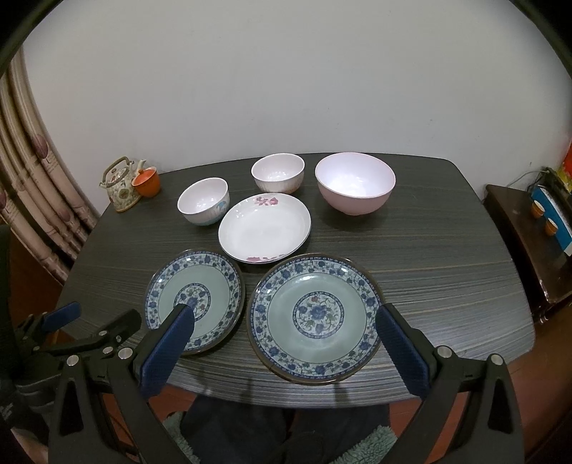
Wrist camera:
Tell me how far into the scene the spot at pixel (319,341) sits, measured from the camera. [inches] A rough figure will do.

11

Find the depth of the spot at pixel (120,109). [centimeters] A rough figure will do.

47

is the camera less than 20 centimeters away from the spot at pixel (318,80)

no

